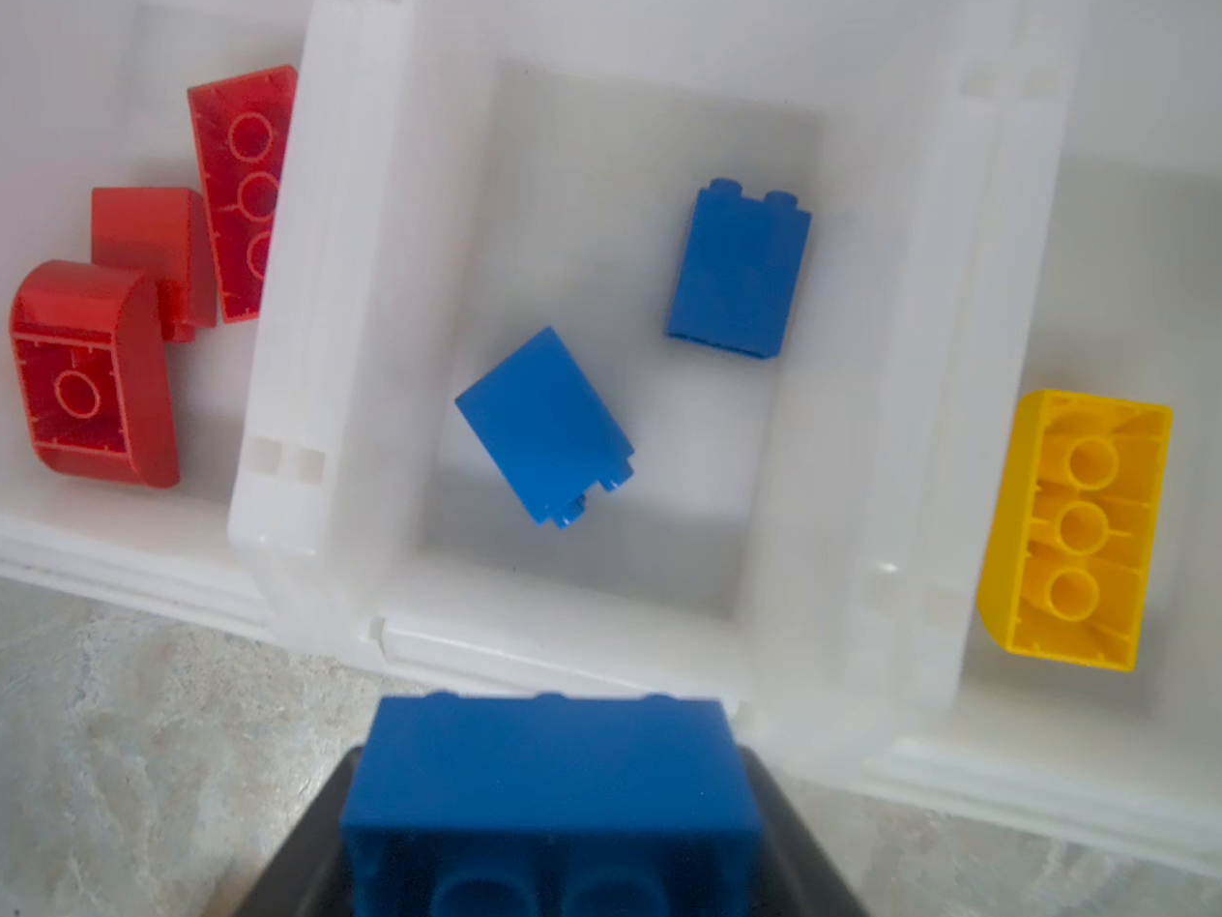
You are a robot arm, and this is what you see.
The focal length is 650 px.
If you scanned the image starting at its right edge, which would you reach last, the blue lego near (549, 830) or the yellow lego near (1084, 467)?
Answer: the blue lego
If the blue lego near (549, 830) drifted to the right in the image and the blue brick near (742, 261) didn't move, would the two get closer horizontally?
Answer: yes
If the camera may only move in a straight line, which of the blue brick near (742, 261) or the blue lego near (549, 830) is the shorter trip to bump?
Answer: the blue lego
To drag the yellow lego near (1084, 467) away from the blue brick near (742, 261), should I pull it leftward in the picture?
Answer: no
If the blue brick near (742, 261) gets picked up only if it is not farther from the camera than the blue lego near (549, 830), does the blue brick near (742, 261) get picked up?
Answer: no
